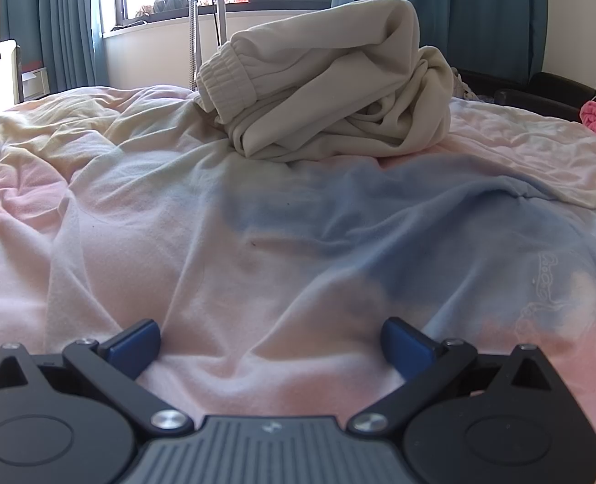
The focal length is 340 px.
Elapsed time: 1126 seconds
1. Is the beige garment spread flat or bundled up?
The beige garment is bundled up in a loosely folded pile.
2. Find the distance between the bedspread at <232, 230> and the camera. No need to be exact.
20 cm from the camera.
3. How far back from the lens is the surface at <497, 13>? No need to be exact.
The camera is 124 cm from the surface at <497, 13>.
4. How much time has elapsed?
1126 seconds have elapsed.
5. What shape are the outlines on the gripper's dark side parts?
Oval
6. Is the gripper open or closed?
The gripper is open.
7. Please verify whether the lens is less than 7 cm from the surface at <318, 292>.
no
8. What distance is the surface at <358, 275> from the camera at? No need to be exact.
16 cm or so.
